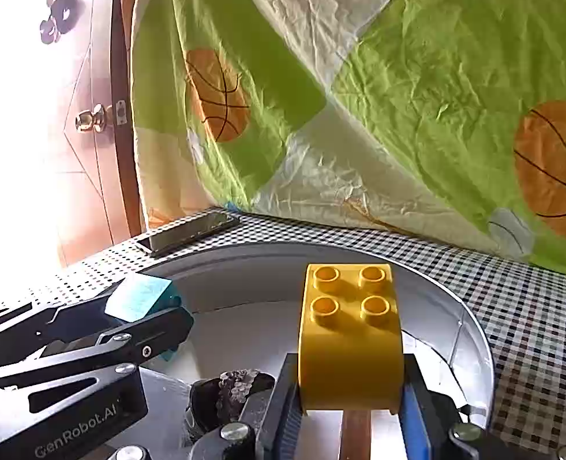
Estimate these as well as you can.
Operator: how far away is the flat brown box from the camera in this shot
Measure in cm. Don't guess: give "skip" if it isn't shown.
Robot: skip
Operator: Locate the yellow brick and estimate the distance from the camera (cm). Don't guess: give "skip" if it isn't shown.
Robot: x=351, y=343, 10.0cm
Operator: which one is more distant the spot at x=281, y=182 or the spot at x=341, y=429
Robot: The spot at x=281, y=182
